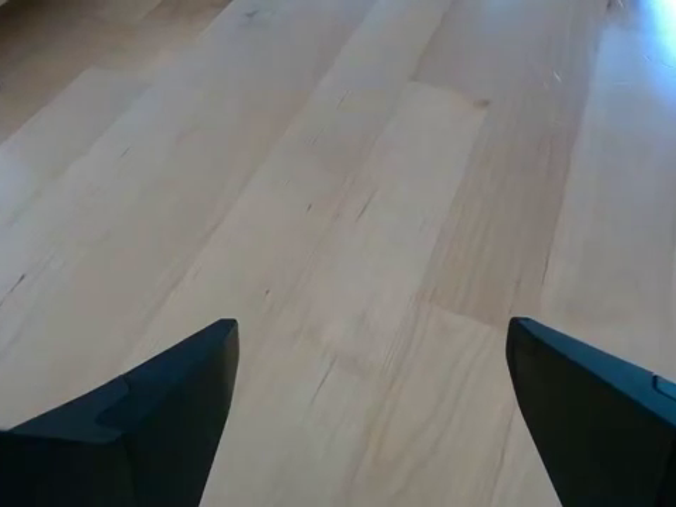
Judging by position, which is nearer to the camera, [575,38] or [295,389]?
[295,389]

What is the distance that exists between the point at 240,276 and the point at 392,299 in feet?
0.212

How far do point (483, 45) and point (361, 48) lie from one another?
0.241 feet

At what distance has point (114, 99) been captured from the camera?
0.838ft

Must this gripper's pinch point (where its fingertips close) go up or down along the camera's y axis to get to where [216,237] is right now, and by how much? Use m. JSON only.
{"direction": "up", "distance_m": 0.027}

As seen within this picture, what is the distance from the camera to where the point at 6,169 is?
8.96 inches

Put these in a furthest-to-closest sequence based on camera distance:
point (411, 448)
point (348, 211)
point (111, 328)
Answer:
point (348, 211)
point (111, 328)
point (411, 448)

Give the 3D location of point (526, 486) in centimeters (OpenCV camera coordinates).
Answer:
(6.2, 7.7, 15.0)

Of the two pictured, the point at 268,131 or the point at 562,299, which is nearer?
the point at 562,299

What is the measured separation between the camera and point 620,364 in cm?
8.0

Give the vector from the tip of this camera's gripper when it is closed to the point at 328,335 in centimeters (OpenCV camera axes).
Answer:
(-1.0, 1.2, 6.9)

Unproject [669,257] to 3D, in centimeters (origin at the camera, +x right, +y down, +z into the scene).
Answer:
(14.0, 0.2, 19.6)

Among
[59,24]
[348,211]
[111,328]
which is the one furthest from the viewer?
[59,24]

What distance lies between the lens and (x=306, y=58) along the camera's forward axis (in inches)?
10.73

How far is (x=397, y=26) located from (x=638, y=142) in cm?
15.4

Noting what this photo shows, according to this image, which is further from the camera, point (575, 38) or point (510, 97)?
point (575, 38)

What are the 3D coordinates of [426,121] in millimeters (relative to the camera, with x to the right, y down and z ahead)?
(46, -69, 242)

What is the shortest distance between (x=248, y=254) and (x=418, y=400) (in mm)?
93

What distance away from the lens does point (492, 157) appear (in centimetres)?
22.8

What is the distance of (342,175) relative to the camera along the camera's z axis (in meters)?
0.223

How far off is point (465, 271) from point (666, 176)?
0.376 feet

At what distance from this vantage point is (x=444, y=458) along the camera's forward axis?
0.508 ft

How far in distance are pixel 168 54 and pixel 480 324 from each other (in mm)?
241

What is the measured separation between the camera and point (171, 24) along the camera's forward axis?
29.4 cm

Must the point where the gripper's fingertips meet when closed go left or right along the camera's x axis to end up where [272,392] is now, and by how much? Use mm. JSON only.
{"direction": "left", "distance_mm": 31}

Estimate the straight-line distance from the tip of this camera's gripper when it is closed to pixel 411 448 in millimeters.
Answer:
69

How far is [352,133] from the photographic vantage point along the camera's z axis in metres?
0.238
